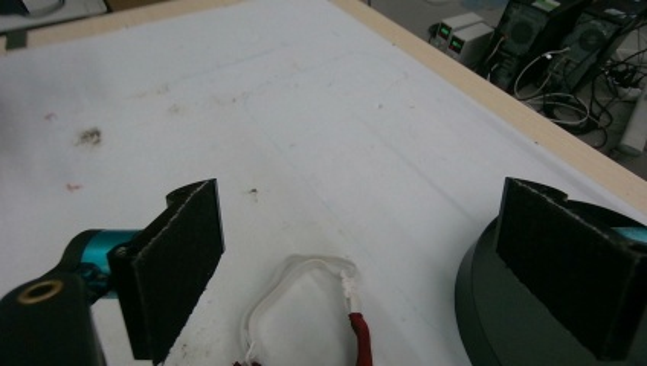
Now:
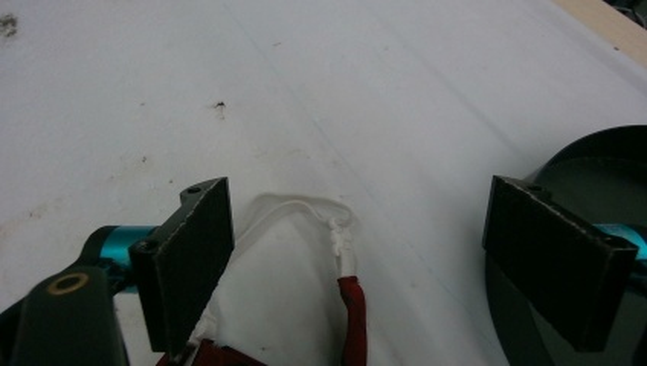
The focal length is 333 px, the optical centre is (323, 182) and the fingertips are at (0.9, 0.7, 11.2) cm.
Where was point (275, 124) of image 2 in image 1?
[295, 204]
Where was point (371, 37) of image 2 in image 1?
[361, 138]
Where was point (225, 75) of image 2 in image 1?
[255, 169]
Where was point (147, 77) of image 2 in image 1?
[198, 171]
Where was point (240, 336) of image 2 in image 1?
[278, 361]
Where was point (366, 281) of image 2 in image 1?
[369, 317]
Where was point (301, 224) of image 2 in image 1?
[318, 278]
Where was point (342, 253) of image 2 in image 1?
[351, 296]
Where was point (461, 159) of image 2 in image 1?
[432, 226]
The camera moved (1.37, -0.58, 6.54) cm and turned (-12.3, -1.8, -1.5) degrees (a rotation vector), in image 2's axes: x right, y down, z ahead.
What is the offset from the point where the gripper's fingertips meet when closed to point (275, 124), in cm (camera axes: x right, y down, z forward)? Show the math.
Match in image 1: (295, 204)
Lens distortion: small
Corrected for the turn = (295, 204) rotated by (12.3, 1.8, 1.5) degrees = (306, 132)
Disparity in x = 306 - 275 = 31 px
Pixels from centre = 306 - 323 = -17 px
Depth = (focal length * move right - pixels from centre * move ahead) / disparity = (333 * 1.37 - (-17) * 6.54) / 31 = (456.21 - (-111.18)) / 31 = 567.39 / 31 = 18.3 cm
Right of the camera = (x - centre x) * depth / focal length = (275 - 323) * 18.3 / 333 = -2.6 cm
Down from the camera = (y - centre y) * depth / focal length = (124 - 182) * 18.3 / 333 = -3.2 cm
Offset = (right, down, depth) - fingertips = (-2.6, -3.2, 18.3) - (0.9, 0.7, 11.2) = (-3.5, -3.9, 7.1) cm
If I closed now, would that point be between the fingertips? no
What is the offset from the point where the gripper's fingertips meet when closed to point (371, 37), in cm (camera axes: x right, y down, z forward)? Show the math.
Match in image 1: (361, 138)
Lens distortion: small
Corrected for the turn = (361, 138) rotated by (12.3, 1.8, 1.5) degrees = (376, 63)
Disparity in y = 63 - 37 = 26 px
Pixels from centre = 63 - 182 = -119 px
Depth = (focal length * move down - pixels from centre * move ahead) / disparity = (333 * (-0.58) - (-119) * 6.54) / 26 = (-193.14 - (-778.26)) / 26 = 585.12 / 26 = 22.5 cm
Right of the camera = (x - centre x) * depth / focal length = (371 - 323) * 22.5 / 333 = 3.2 cm
Down from the camera = (y - centre y) * depth / focal length = (37 - 182) * 22.5 / 333 = -9.8 cm
Offset = (right, down, depth) - fingertips = (3.2, -9.8, 22.5) - (0.9, 0.7, 11.2) = (2.3, -10.5, 11.3) cm
If I closed now, would that point be between the fingertips? no
